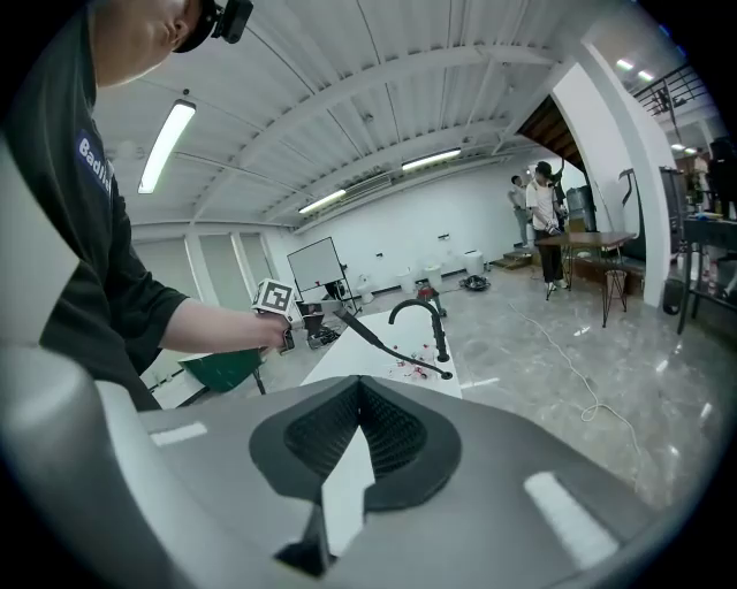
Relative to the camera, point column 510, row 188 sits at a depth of 337 cm.
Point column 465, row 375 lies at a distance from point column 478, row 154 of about 512 cm.
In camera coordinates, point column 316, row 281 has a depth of 388 cm.
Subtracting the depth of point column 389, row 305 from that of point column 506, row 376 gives -277 cm.
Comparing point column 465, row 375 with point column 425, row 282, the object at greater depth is point column 425, row 282.
